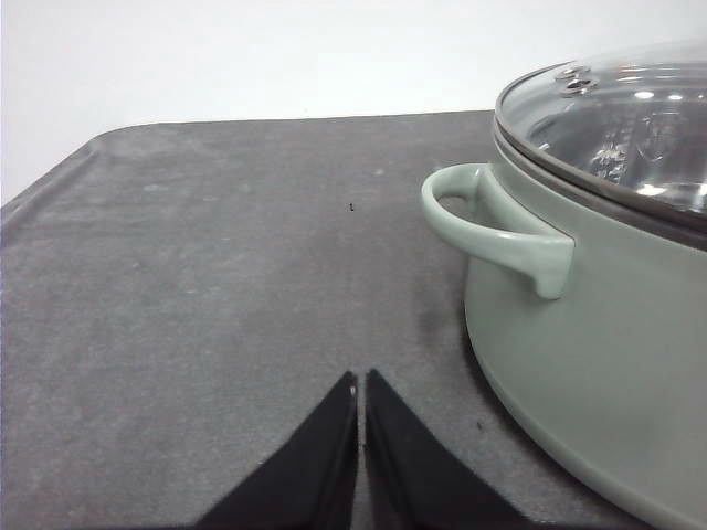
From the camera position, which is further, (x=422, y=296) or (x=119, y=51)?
(x=119, y=51)

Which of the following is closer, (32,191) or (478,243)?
(478,243)

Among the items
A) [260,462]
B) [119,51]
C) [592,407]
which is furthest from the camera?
[119,51]

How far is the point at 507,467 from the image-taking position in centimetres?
23.8

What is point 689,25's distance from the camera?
0.67 m

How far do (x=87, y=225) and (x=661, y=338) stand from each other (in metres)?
0.47

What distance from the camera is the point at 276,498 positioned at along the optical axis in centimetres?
7.4

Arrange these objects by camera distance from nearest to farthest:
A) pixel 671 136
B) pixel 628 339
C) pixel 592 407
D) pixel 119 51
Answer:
pixel 628 339, pixel 592 407, pixel 671 136, pixel 119 51

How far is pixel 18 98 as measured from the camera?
698mm

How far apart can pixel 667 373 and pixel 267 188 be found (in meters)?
0.43

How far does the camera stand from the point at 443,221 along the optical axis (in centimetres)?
18.6

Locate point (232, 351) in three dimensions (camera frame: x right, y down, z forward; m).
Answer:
(-0.085, 0.055, 0.315)

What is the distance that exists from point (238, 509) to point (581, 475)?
0.18 meters

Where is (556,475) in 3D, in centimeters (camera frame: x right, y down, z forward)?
(8.7, 9.8, 23.4)

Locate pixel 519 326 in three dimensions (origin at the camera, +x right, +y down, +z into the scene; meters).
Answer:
(0.064, 0.026, 0.210)

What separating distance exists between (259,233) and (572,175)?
32.0cm

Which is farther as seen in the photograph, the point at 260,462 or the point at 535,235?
the point at 260,462

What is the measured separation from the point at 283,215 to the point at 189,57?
34.9cm

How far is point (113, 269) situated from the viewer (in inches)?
15.70

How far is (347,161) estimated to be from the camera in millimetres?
580

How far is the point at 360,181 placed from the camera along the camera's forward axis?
0.53 meters

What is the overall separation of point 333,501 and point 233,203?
1.454ft

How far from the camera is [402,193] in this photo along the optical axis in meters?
0.50
